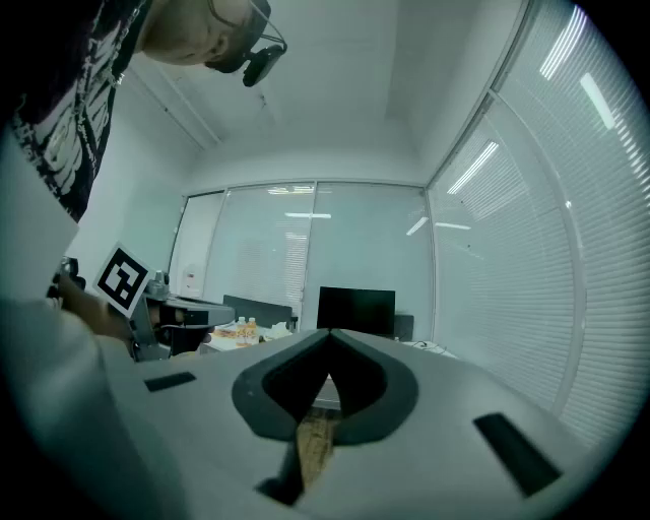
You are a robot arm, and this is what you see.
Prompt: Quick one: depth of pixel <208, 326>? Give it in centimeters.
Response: ~16.3 centimeters

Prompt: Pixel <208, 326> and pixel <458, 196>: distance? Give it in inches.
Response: ~60.3 inches

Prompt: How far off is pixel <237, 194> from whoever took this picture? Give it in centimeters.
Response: ~178.4 centimeters

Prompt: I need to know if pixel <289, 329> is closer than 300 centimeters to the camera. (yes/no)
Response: yes

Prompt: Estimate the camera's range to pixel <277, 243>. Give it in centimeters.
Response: ~156.7 centimeters

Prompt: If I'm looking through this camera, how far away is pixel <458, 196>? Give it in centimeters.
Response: ~93.9 centimeters

